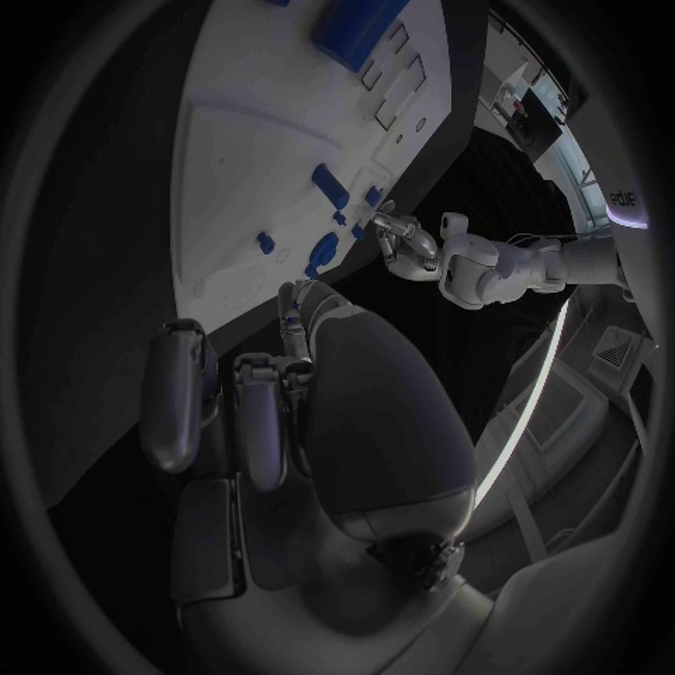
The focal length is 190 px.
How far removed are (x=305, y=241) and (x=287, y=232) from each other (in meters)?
0.076

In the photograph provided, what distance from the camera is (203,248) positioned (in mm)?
115

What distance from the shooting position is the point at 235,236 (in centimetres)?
13.5

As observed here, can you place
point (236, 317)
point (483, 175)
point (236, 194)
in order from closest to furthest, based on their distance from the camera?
point (236, 194)
point (236, 317)
point (483, 175)

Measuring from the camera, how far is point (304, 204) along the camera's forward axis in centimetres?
17.4

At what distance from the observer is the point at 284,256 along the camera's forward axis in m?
0.248

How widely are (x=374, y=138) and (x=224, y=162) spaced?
0.186m

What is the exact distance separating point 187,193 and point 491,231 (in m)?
1.513

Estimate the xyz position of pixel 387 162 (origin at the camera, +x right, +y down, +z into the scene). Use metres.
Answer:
(0.081, -0.210, 0.230)

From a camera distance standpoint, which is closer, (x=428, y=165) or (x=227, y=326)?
(x=227, y=326)

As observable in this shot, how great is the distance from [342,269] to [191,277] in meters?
0.474

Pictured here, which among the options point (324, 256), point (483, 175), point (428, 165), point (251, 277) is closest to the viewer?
point (251, 277)

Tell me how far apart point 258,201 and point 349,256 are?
41.0cm

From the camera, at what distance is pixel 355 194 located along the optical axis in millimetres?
244

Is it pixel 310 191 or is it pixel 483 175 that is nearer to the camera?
pixel 310 191

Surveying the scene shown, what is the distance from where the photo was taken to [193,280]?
12.6 centimetres

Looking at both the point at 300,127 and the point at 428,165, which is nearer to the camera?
the point at 300,127

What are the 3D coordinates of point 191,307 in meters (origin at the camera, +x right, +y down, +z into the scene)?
(-0.148, -0.025, 0.164)

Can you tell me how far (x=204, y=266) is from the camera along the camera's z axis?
128 millimetres

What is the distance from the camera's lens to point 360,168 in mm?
210

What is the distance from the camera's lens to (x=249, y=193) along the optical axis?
0.115m

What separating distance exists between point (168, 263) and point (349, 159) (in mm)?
206

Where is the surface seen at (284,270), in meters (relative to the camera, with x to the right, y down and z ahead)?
(-0.075, -0.083, 0.279)
